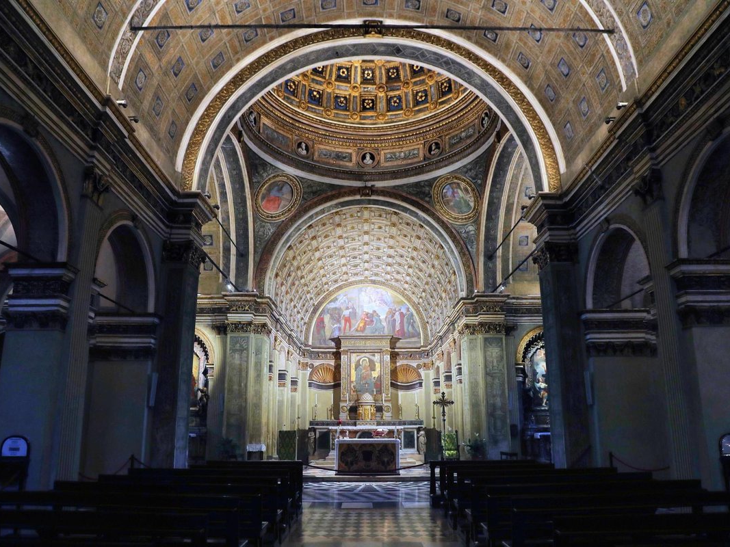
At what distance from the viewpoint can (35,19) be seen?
7.78 m

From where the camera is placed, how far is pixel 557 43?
12.5 metres

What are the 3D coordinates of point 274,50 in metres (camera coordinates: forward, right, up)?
(14.00, -2.07, 5.13)

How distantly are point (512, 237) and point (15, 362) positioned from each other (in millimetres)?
17486

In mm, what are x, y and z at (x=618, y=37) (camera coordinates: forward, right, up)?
(10640, 4418, 4113)

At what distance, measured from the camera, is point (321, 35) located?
14.1 m

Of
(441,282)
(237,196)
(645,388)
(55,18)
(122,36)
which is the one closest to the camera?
(55,18)

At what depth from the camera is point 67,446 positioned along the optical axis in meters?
8.72

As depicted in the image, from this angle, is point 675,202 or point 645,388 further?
point 645,388

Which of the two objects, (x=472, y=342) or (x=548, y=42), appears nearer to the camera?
(x=548, y=42)

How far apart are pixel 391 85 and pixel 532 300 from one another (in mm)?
9641

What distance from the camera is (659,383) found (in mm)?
12494

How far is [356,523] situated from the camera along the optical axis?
1012 centimetres

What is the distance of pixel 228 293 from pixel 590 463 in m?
14.5

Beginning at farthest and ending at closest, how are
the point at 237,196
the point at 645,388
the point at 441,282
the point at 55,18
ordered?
1. the point at 441,282
2. the point at 237,196
3. the point at 645,388
4. the point at 55,18

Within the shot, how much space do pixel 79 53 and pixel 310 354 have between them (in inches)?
1140

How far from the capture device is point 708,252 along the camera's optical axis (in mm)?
9040

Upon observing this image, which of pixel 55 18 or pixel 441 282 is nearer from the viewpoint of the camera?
pixel 55 18

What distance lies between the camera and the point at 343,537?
8859 mm

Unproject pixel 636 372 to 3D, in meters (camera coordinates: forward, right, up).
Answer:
(12.43, 5.54, -2.03)

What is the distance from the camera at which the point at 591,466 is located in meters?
11.9

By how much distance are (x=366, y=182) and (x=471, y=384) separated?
8.68 meters

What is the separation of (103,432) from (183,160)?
19.6 ft
